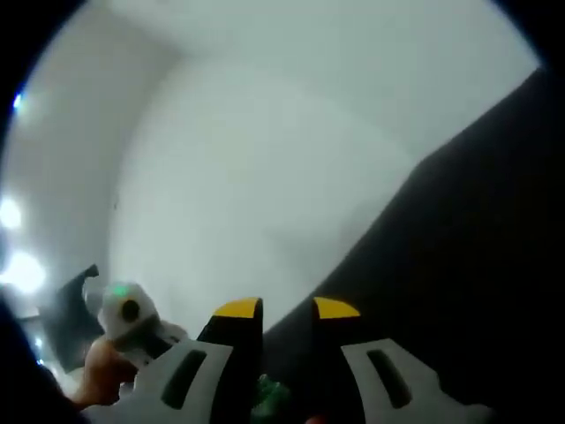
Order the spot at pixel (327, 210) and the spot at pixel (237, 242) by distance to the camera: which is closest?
spot at pixel (327, 210)

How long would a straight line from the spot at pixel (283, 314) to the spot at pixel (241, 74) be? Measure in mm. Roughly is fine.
1095

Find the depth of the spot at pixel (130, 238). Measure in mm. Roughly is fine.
1063

